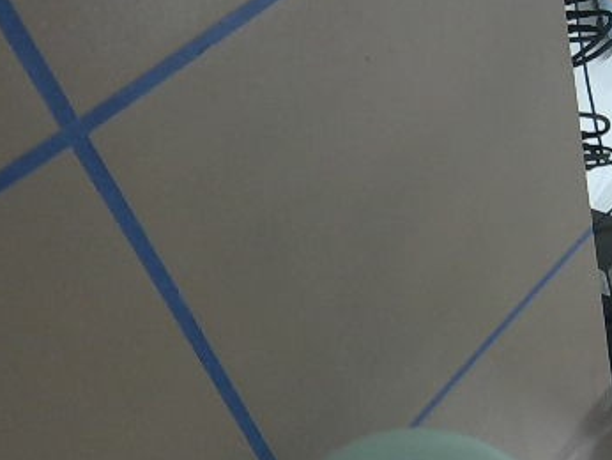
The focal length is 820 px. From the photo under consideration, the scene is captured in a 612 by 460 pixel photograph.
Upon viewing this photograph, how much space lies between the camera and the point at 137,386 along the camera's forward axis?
1.597ft

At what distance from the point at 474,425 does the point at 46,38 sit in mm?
557

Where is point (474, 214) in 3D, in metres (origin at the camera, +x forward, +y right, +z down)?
(0.663, 0.138, -0.012)

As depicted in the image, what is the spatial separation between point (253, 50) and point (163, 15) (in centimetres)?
6.2

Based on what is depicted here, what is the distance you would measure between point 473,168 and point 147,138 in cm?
29.6

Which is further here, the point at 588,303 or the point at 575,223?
the point at 588,303

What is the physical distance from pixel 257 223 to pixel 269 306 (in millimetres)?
63

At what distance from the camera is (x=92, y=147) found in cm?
41.6

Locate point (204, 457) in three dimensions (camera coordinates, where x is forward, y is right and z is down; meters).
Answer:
(0.544, -0.065, 0.146)

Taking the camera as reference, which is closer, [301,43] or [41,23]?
[41,23]

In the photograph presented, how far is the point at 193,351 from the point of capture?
507mm

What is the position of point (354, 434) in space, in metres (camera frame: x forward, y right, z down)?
(0.650, 0.038, 0.159)

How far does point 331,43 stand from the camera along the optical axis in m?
0.497

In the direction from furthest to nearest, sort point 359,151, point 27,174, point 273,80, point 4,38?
point 359,151, point 273,80, point 27,174, point 4,38

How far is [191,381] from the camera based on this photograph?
51.4 cm

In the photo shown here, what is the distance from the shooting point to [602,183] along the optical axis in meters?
1.006

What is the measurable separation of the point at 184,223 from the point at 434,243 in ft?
0.781

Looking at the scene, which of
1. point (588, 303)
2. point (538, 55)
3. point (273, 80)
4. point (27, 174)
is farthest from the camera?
point (588, 303)

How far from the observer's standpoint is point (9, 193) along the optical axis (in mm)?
396

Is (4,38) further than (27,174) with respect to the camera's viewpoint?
No

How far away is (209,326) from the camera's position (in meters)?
0.509

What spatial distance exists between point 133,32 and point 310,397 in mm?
301

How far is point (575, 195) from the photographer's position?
0.768 m
